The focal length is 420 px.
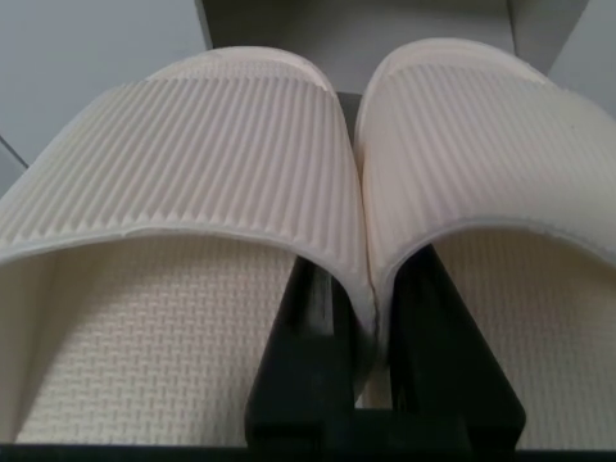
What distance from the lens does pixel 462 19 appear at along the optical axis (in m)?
0.435

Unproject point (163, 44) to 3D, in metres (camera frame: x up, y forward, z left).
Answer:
(0.141, 0.321, 0.109)

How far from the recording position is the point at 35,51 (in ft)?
1.146

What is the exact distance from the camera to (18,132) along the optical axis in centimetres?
44.1

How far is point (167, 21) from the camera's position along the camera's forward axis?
304 millimetres

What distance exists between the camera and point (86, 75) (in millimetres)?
360

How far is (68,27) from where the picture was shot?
0.324 meters

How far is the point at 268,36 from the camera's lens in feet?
1.468

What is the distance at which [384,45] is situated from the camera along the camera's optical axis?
0.427 m

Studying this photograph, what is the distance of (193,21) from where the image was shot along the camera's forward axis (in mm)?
300
